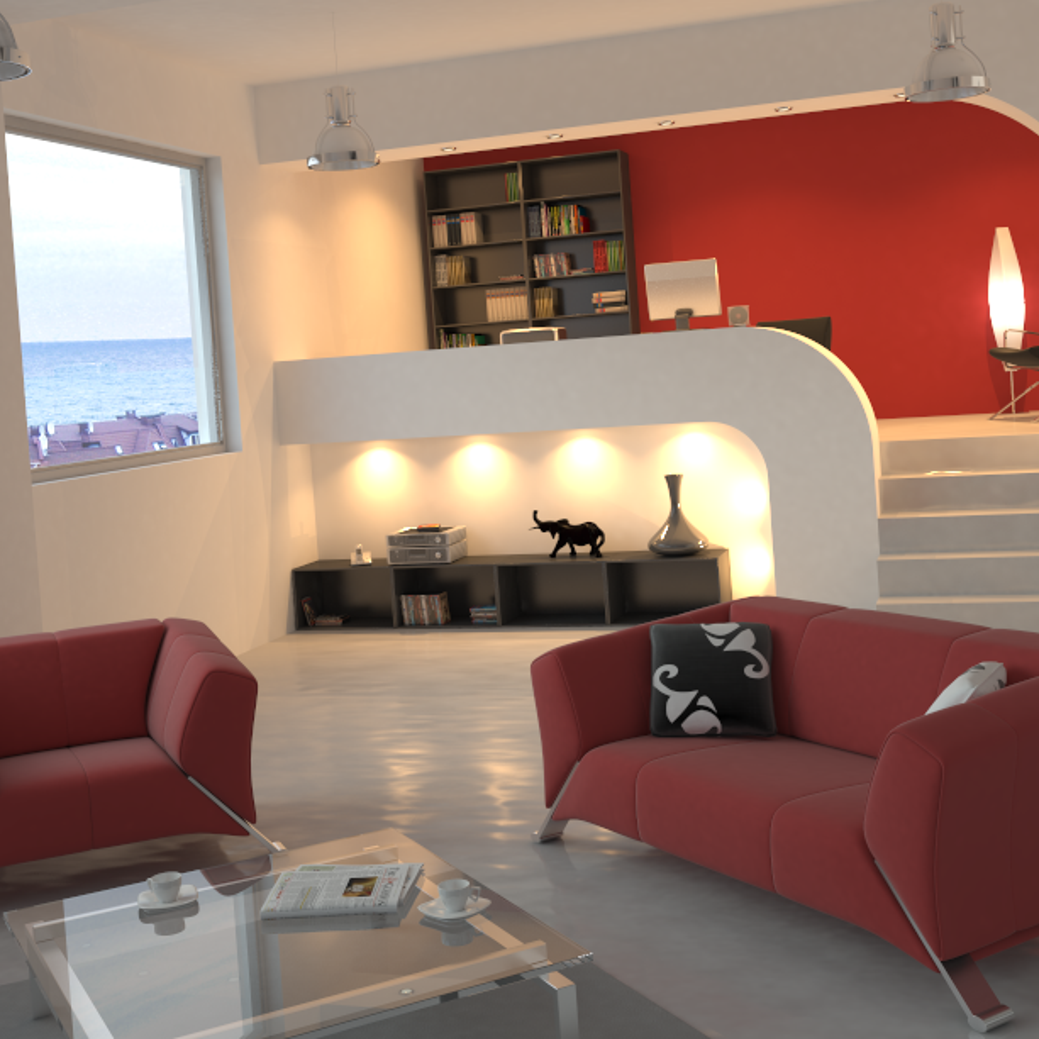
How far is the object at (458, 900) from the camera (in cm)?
367.2
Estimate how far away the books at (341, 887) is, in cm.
384.1
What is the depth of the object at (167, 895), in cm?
387.9
